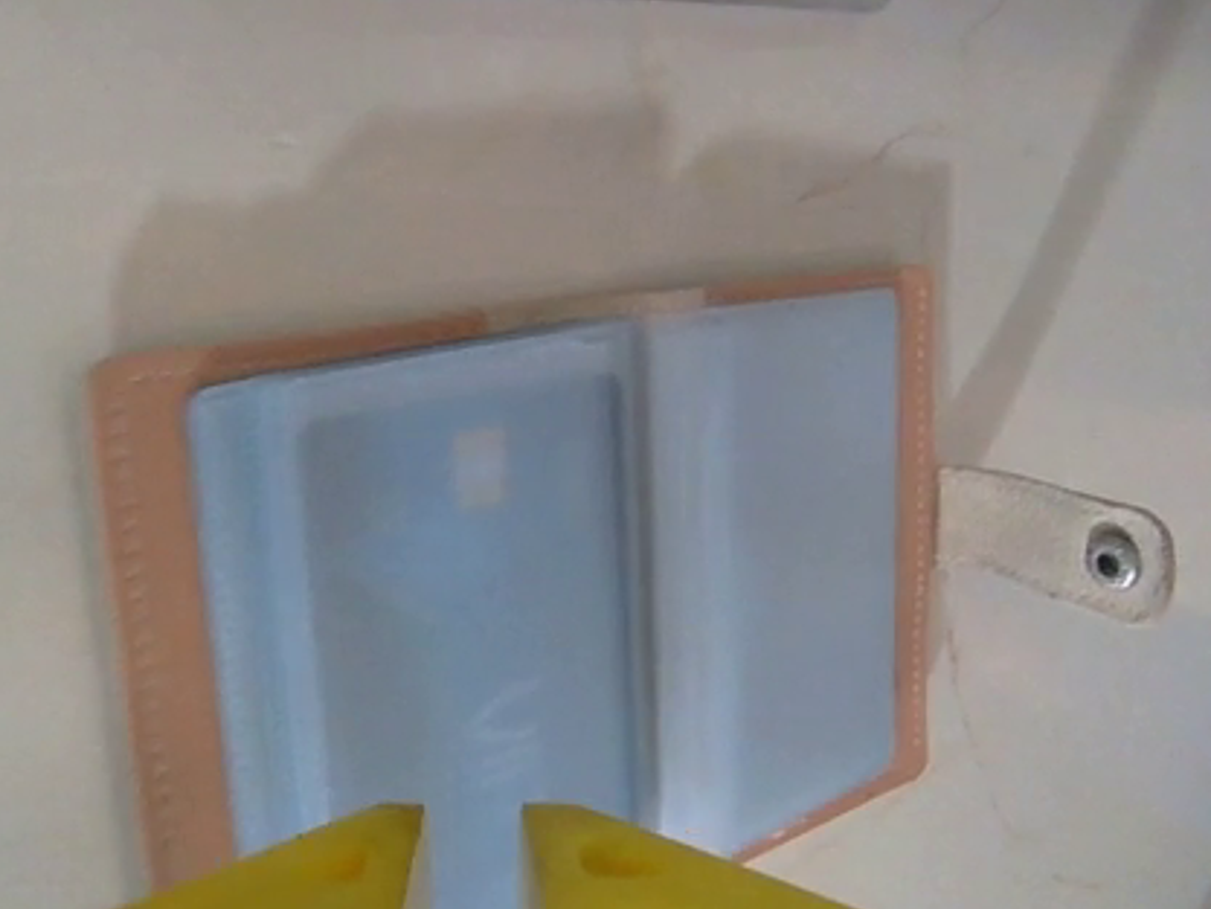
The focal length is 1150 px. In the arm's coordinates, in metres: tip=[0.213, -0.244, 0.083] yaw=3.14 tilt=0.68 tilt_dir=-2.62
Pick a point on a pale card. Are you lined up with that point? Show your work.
Pale card: at (460, 617)
Going straight down, the gripper lands at: (189, 664)
Offset right in the picture ≈ 0.037 m
Offset up in the picture ≈ 0.001 m
Picture right, in the arm's axes = (cos(yaw), sin(yaw)) = (cos(3.14), sin(3.14)) = (-1.000, 0.002)
Picture up, in the arm's axes = (-sin(yaw), cos(yaw)) = (-0.002, -1.000)
Move = offset right × picture right + offset up × picture up = 0.037 × (-1.000, 0.002) + 0.001 × (-0.002, -1.000) = (-0.037, -0.001) m
Goal = tip + move = (0.213, -0.244) + (-0.037, -0.001) = (0.176, -0.245) m
Distance to move = √((-0.037)² + (-0.001)²) = 0.037 m
Lined up (within 0.02 m)? 0.037 ≥ 0.02, so no
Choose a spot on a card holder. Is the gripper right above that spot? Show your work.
Card holder: at (149, 617)
Going straight down, the gripper lands at: (189, 664)
Offset right in the picture ≈ -0.004 m
Offset up in the picture ≈ 0.006 m
Picture right, in the arm's axes = (cos(yaw), sin(yaw)) = (cos(3.14), sin(3.14)) = (-1.000, 0.002)
Picture up, in the arm's axes = (-sin(yaw), cos(yaw)) = (-0.002, -1.000)
Move = offset right × picture right + offset up × picture up = -0.004 × (-1.000, 0.002) + 0.006 × (-0.002, -1.000) = (0.004, -0.006) m
Goal = tip + move = (0.213, -0.244) + (0.004, -0.006) = (0.217, -0.250) m
Distance to move = √(0.004² + (-0.006)²) = 0.007 m
Lined up (within 0.02 m)? 0.007 < 0.02, so yes
